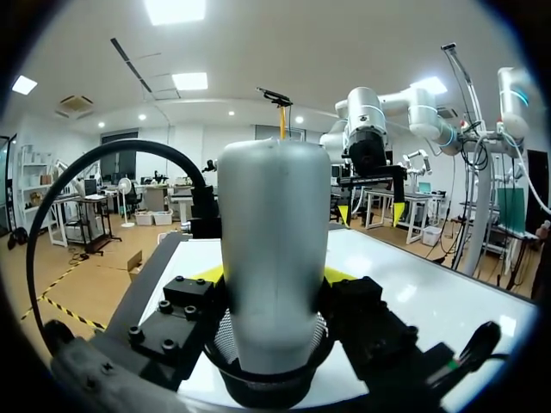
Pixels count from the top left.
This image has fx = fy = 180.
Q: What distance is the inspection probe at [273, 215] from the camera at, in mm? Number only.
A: 70
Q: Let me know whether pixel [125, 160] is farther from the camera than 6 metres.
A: Nope
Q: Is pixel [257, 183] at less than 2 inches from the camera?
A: Nope
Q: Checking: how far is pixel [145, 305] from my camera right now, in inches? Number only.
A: 7.3
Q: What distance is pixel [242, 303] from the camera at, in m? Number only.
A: 0.078
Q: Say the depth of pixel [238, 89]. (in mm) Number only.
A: 2964
